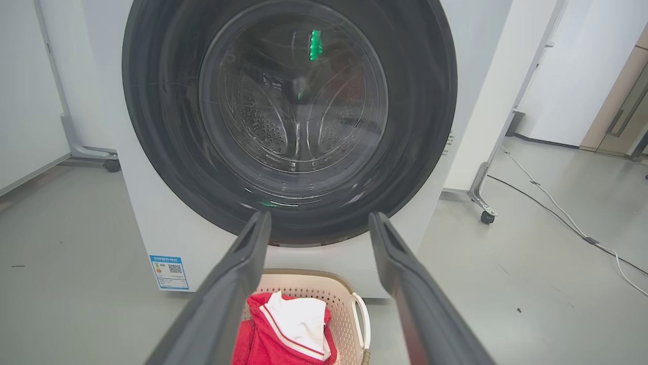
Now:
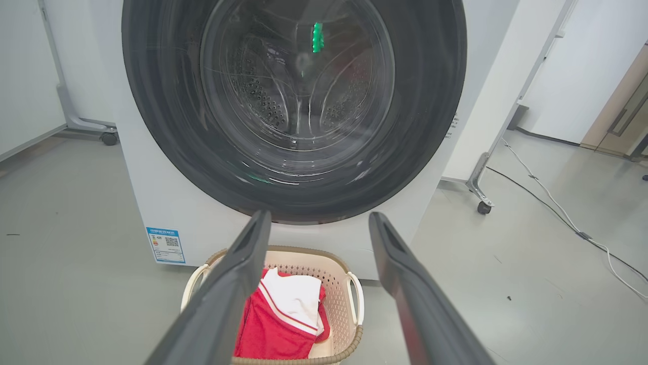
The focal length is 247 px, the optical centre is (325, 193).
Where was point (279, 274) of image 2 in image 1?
[283, 297]
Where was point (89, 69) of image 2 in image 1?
[92, 99]
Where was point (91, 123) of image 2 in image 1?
[94, 151]
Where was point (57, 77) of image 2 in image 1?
[61, 107]
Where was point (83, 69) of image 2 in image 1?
[86, 99]
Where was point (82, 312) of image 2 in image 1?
[86, 344]
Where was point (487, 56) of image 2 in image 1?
[477, 75]
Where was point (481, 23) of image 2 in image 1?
[469, 43]
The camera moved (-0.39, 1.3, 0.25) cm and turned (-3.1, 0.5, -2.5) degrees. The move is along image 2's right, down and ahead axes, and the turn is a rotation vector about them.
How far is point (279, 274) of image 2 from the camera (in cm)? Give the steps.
Same point in image 1: (283, 297)
Lens distortion: small
With the camera's turn undone = (283, 297) rotated by (3.1, -0.5, 2.5) degrees = (278, 280)
Parallax in y = 280 - 274 = 6 px, too small to triangulate
Depth by eye ≈ 49.7 cm
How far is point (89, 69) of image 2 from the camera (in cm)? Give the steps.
Same point in image 1: (92, 99)
Lens distortion: too large to triangulate
Depth by eye ≈ 87.0 cm
